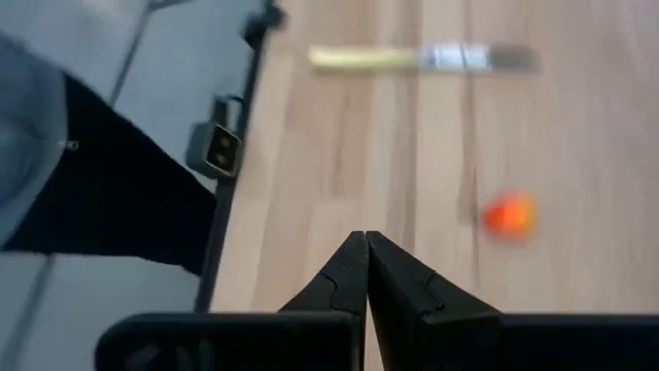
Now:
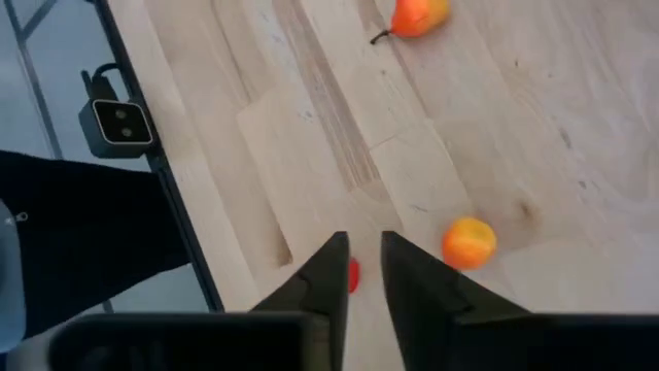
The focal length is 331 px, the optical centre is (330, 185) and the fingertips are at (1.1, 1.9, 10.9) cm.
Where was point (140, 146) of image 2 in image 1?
[221, 174]
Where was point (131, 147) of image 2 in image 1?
[214, 171]
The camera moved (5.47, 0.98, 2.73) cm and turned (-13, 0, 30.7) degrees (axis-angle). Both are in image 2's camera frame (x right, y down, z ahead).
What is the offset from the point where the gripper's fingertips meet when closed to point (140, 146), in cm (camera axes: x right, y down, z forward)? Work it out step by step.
In image 1: (221, 174)
Lens distortion: small
Corrected for the turn = (221, 174) rotated by (13, 0, -30.7) degrees = (210, 160)
Shift in x = 210 - 140 = 70 px
Pixels from centre = 210 - 330 = -120 px
Depth = (focal length · move right - pixels from centre · move ahead) / shift = (331 · 5.47 - (-120) · 2.73) / 70 = (1810.57 - (-327.6)) / 70 = 2138.17 / 70 = 30.5 cm
Right of the camera = (x - centre x) · depth / focal length = (140 - 330) · 30.5 / 331 = -17.5 cm
Down from the camera = (y - centre y) · depth / focal length = (146 - 185) · 30.5 / 331 = -3.6 cm
From the fingertips = (right, down, depth) - fingertips = (-17.5, -3.6, 30.5) - (1.1, 1.9, 10.9) = (-18.6, -5.5, 19.6) cm
Between the fingers? no
